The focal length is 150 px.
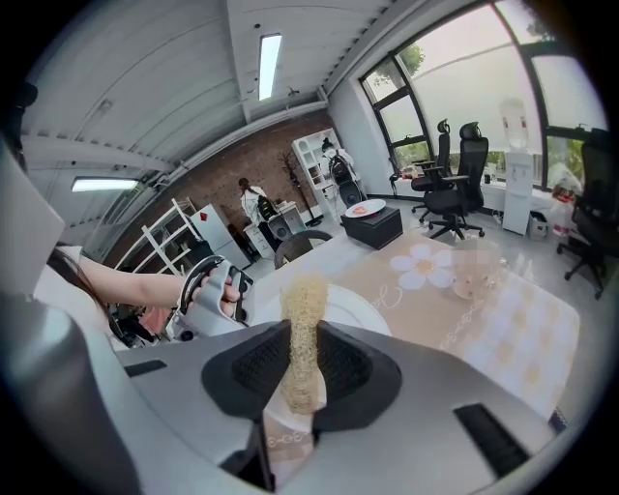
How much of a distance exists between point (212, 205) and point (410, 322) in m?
3.31

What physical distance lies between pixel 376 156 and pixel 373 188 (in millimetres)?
760

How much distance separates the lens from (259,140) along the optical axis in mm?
2740

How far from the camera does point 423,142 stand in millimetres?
1662

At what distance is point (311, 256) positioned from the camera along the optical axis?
2.014 feet

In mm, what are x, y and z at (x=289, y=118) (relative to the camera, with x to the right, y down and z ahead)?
(-360, -3052, 2675)

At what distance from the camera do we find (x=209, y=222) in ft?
8.35

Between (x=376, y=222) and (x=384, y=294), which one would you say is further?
(x=376, y=222)

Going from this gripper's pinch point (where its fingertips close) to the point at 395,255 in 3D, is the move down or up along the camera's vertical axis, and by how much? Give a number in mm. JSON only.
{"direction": "up", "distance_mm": 39}

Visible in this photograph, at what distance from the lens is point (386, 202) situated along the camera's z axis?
270.3 centimetres

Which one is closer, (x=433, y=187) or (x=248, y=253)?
(x=433, y=187)

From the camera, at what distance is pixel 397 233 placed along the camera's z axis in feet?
1.47

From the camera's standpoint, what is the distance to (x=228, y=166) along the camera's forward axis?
9.092 ft

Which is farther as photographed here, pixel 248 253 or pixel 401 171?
pixel 248 253

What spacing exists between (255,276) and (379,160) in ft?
10.86

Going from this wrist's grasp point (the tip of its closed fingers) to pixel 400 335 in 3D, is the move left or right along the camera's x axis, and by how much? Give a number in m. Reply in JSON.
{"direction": "right", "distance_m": 0.186}

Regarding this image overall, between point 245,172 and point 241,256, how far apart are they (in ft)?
6.16

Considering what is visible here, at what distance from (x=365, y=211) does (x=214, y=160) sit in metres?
3.62

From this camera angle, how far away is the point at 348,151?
10.059 ft

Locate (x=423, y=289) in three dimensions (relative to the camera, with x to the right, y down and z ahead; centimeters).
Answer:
(26.2, 8.6, 26.8)

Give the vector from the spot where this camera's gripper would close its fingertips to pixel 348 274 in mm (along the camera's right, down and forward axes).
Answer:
(138, 17, 322)

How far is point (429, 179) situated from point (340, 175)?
1.26m

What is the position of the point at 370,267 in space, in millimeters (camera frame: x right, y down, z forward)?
(193, 48, 407)

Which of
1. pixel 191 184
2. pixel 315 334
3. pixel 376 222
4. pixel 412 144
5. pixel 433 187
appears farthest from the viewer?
pixel 191 184

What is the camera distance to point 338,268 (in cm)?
47.2

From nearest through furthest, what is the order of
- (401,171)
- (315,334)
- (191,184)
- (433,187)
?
1. (315,334)
2. (433,187)
3. (401,171)
4. (191,184)

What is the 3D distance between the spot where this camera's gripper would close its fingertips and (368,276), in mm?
328
